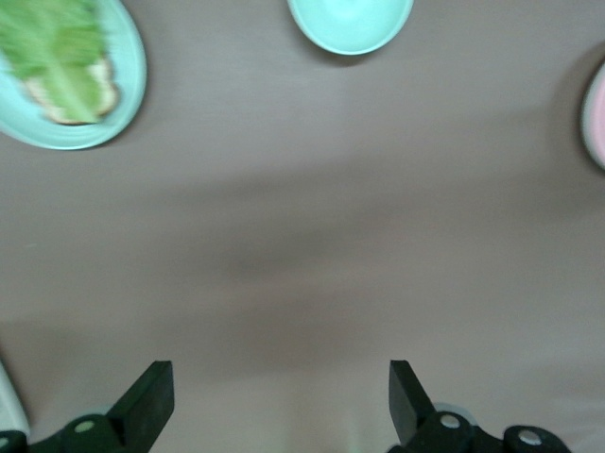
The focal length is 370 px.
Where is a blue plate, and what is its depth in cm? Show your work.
Pixel: (347, 27)
Endpoints: (299, 27), (402, 27)
Span in the image = 402 - 299 = 103 px
Real span ≈ 12.0 cm
Depth = focal length × real span / span in the image = 370 × 12.0 / 103 = 43.1 cm
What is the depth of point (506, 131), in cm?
50.6
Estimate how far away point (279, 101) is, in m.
0.468
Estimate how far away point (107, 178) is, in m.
0.476
